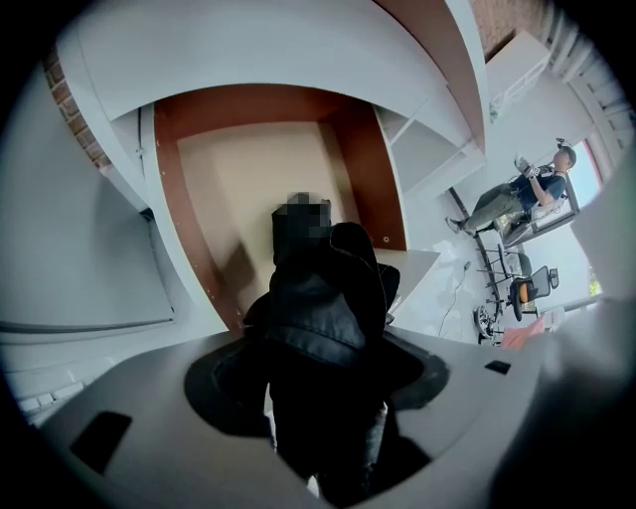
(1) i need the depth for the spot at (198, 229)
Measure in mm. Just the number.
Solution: 158
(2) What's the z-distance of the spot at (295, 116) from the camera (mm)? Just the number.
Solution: 203
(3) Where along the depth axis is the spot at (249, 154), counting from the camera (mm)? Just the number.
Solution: 185
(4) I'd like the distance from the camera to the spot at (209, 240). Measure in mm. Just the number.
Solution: 170
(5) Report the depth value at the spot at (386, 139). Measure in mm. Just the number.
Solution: 189
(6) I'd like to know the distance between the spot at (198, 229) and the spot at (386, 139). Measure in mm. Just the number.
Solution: 296
